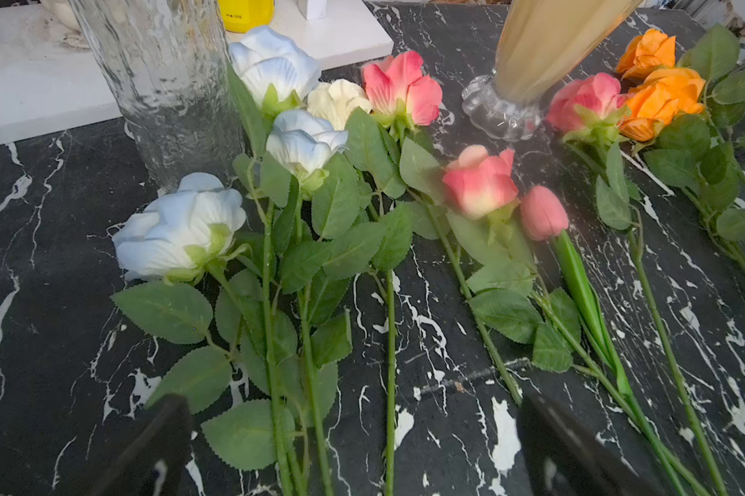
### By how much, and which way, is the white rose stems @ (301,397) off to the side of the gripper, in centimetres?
3.7 cm left

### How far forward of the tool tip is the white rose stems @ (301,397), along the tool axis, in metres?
0.093 m

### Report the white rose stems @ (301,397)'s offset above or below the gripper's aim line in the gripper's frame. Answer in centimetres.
11.7 cm down

